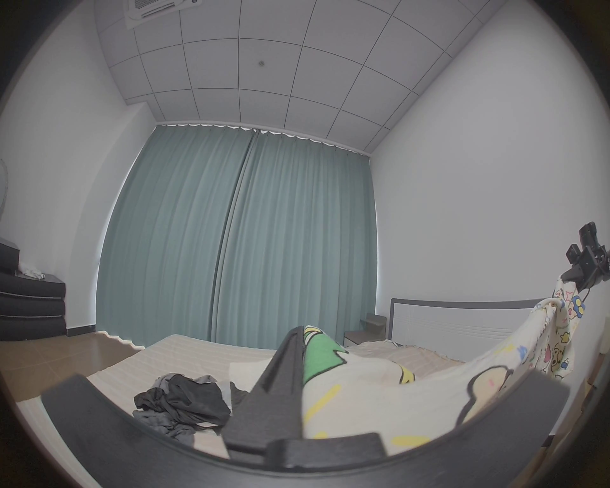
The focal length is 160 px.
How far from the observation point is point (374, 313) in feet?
5.79

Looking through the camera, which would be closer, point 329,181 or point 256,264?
point 256,264

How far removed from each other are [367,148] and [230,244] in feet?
7.57

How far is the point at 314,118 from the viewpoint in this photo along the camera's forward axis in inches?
70.14

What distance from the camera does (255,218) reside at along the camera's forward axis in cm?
166.6

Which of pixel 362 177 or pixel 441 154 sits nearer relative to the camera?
pixel 441 154

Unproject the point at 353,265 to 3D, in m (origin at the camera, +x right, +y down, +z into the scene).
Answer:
(0.563, 0.243, 1.841)

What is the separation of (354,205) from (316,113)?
1.26 metres

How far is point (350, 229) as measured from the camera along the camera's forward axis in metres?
1.92

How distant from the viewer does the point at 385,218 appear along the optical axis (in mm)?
1844

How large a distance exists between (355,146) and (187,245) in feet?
8.36

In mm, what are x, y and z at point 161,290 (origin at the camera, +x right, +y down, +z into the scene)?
(-1415, 463, 1283)

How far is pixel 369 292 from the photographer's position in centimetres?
182.4

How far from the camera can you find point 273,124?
6.239ft

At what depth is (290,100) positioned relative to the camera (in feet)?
5.09

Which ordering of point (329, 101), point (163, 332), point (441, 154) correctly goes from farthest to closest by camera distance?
point (329, 101)
point (163, 332)
point (441, 154)

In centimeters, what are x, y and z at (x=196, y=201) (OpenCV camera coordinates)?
(-116.5, -46.1, 155.4)

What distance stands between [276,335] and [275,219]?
1.18 m

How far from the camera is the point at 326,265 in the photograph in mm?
1729

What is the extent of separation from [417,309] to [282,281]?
125.8 cm

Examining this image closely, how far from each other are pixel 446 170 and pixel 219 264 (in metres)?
2.19

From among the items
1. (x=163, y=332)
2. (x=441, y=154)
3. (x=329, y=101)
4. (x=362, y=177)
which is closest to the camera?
(x=441, y=154)

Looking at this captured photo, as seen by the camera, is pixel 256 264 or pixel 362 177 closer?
pixel 256 264
